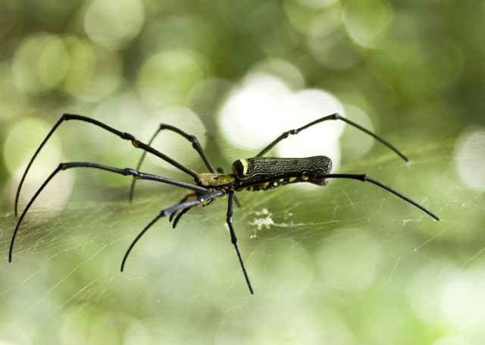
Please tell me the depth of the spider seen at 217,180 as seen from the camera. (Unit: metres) ~0.131 m
